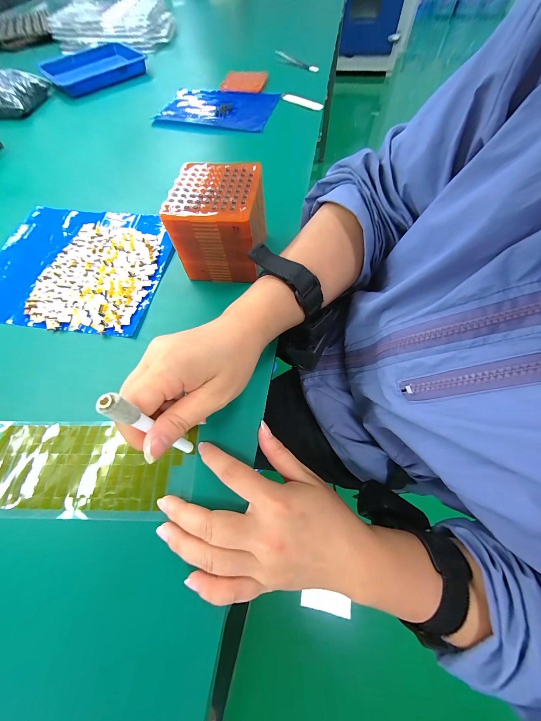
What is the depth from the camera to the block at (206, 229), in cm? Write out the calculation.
Opposite edges: (213, 163), (213, 281)
Physical size parallel to the image plane ≈ 13.0 cm
Size in the image = 281 - 163 = 118 px
Focal length ≈ 250 px
Distance from the camera = focal length · physical size / size in the image = 250 · 13.0 / 118 = 27.5 cm
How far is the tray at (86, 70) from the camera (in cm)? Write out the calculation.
Opposite edges: (53, 85), (143, 54)
Physical size parallel to the image plane ≈ 21.9 cm
Size in the image = √((143 - 53)² + (85 - 54)²) = 95 px
Distance from the camera = focal length · physical size / size in the image = 250 · 21.9 / 95 = 57.6 cm
